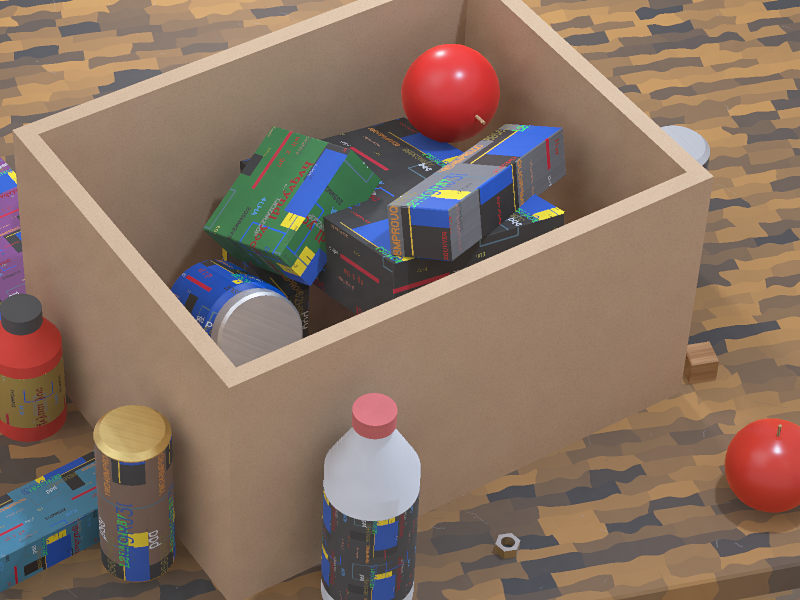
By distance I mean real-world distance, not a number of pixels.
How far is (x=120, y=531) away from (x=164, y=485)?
0.050 m

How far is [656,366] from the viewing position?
203.7 cm

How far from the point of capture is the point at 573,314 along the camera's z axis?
1932 mm

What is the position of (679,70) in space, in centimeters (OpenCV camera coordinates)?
(24.3, -19.9, 235.9)

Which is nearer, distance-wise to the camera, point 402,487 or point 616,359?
point 402,487

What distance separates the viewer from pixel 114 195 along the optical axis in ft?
6.614

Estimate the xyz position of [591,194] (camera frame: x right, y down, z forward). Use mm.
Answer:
(145, -80, 2055)

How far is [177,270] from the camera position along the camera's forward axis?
2108mm

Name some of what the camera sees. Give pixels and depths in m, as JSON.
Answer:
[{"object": "nut", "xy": [508, 541], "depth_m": 1.959}, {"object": "box", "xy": [476, 192], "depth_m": 1.901}]

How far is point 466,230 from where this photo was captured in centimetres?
189.3

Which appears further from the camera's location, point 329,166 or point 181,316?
point 329,166

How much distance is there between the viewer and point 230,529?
1.855 metres

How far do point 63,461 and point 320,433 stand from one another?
0.252 meters

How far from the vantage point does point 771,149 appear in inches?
90.07

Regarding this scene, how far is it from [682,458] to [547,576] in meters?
0.158

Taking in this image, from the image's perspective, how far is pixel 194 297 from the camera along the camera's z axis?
1.967 m

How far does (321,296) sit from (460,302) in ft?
1.010
